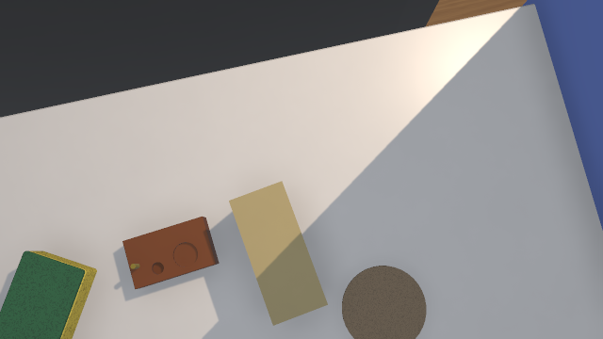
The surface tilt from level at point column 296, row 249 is 0 deg.
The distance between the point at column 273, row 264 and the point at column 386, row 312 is 14cm.
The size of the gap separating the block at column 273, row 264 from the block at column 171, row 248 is 4cm.
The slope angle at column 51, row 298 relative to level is 0 deg.
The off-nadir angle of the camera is 9 deg.
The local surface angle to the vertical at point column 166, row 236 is 90 deg.
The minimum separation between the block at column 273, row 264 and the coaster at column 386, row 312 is 2cm.
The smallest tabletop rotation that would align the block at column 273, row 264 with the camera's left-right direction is 69 deg.
